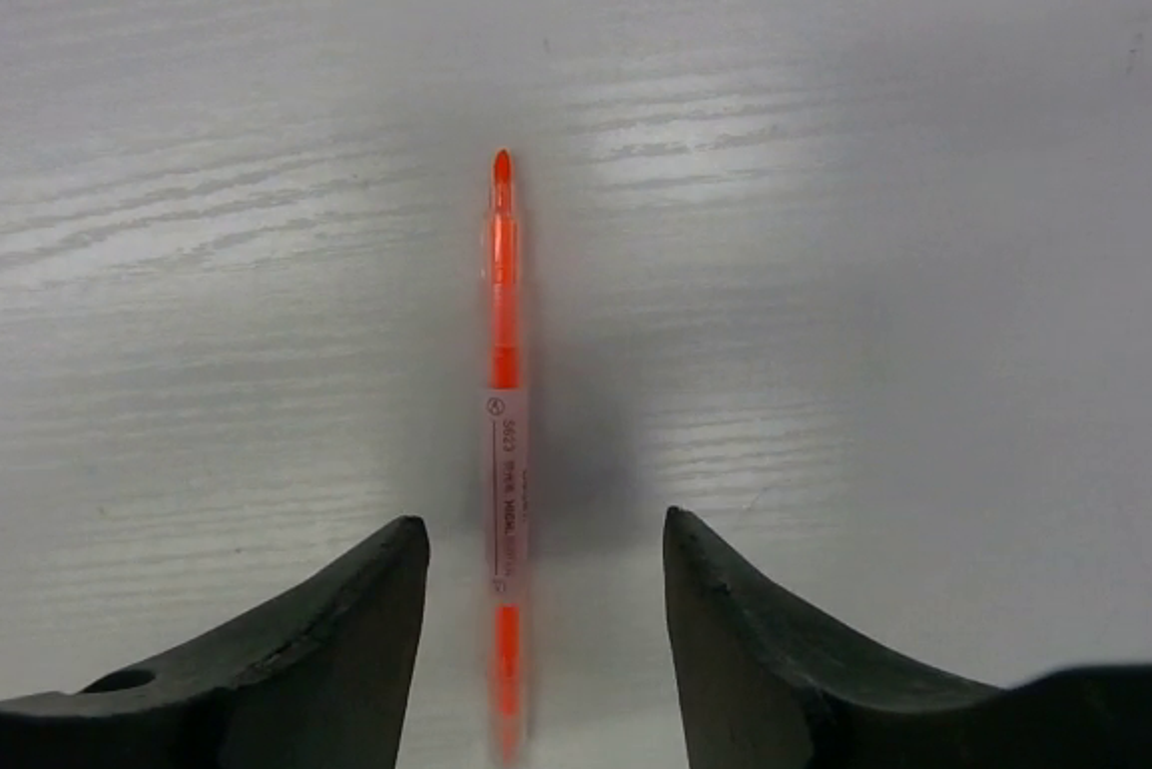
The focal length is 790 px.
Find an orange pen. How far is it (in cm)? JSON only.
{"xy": [502, 398], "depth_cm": 16.3}
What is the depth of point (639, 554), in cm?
17.7
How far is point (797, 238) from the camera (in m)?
0.16
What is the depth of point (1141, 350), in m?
0.17
